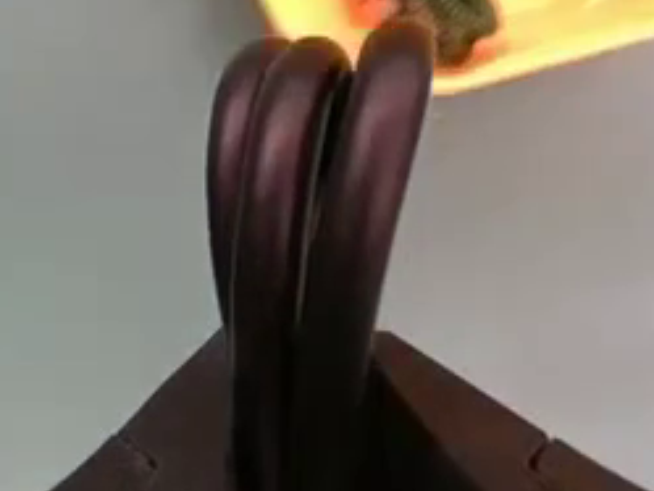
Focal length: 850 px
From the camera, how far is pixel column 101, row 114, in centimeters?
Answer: around 25.4 cm
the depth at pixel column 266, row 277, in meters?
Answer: around 0.079 m
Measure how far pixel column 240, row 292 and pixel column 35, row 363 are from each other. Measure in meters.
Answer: around 0.193 m
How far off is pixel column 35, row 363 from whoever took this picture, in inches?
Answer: around 9.9 in
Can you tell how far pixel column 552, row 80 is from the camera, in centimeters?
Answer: around 27.9 cm
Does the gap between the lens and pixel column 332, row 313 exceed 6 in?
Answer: nope
